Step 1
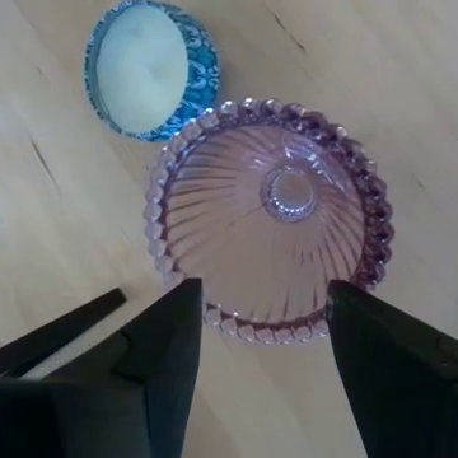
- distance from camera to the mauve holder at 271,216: 13.4 cm
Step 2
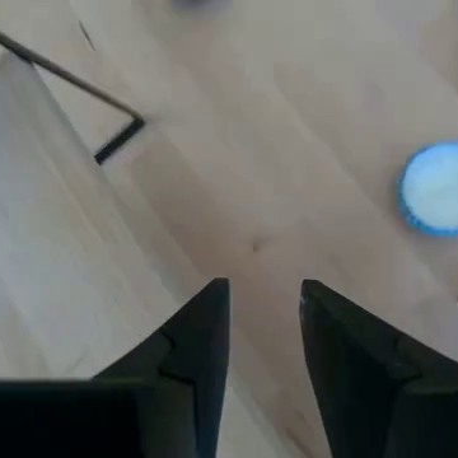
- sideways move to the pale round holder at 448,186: right by 13.0 cm
